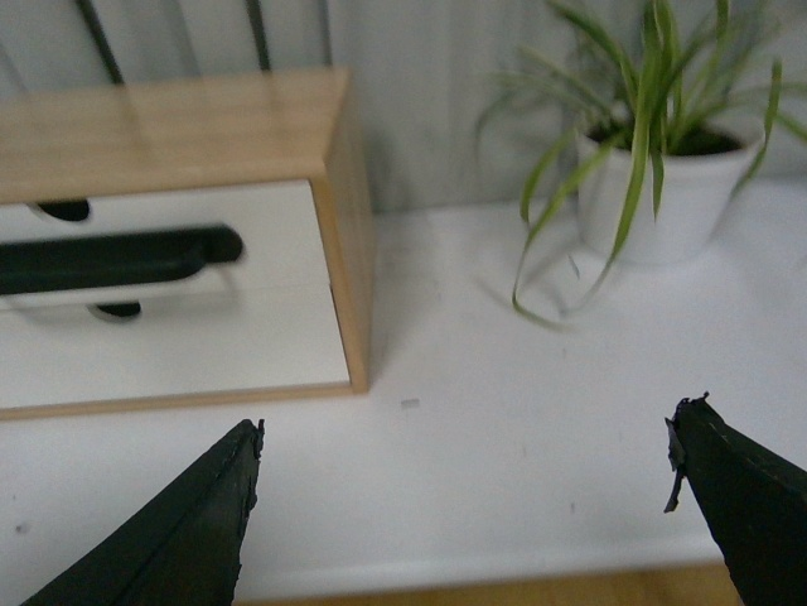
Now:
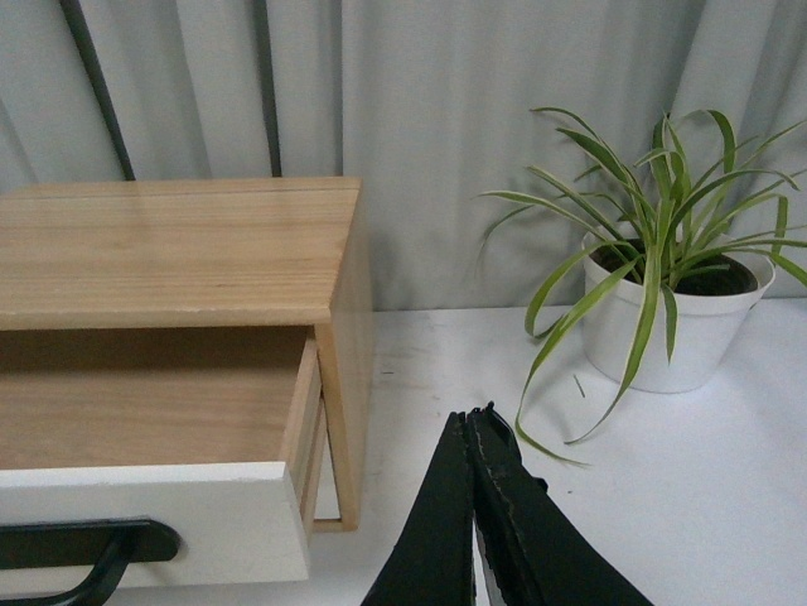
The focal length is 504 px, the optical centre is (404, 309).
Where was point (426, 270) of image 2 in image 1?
[422, 167]
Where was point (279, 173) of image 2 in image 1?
[267, 67]
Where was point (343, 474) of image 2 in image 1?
[349, 334]
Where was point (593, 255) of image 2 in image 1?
[583, 130]
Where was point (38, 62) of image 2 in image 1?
out of view
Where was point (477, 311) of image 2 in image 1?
[474, 207]
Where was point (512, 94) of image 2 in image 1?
out of view
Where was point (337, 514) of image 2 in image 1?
[347, 377]
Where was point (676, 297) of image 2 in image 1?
[664, 159]
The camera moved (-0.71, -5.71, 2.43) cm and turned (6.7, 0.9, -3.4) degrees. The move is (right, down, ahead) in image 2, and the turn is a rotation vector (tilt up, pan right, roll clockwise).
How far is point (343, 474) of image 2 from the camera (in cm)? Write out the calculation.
Match in image 1: (349, 334)
Lens distortion: small
Without the rotation = (349, 334) rotated by (-6.7, -0.9, 3.4) degrees = (337, 390)
Disparity in y = 390 - 474 = -84 px
Pixels from centre = 390 - 309 = 81 px
Depth = (focal length × move down - pixels from centre × move ahead) / disparity = (504 × (-5.71) - 81 × 2.43) / (-84) = (-2877.84 - 196.83) / (-84) = -3074.67 / (-84) = 36.6 cm
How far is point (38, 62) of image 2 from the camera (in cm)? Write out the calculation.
Match in image 1: out of view, so can't triangulate
Depth by eye ≈ 47.4 cm
